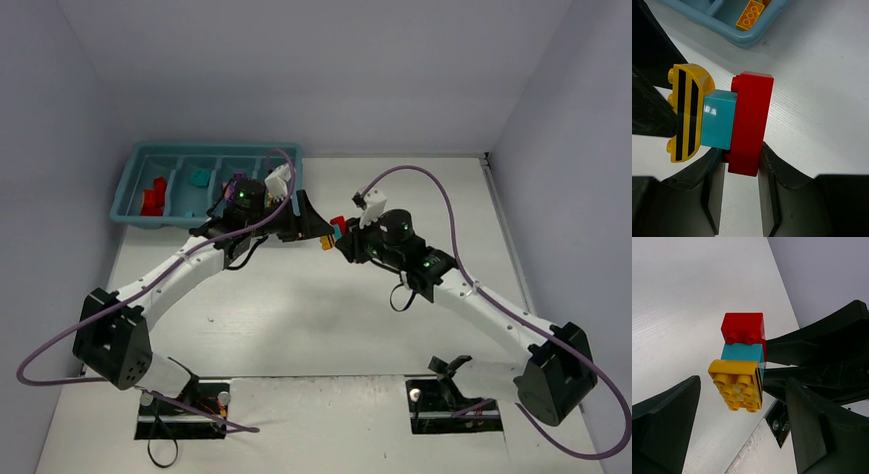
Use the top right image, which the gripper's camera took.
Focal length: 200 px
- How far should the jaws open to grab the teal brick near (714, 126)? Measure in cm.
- 1.9cm
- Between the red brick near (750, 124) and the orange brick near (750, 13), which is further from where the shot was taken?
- the orange brick
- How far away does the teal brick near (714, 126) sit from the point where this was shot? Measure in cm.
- 11.8cm
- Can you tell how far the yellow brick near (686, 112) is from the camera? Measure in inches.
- 4.7in
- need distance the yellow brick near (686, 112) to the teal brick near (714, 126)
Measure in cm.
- 1.9cm
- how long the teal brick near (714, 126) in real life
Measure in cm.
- 3.7cm
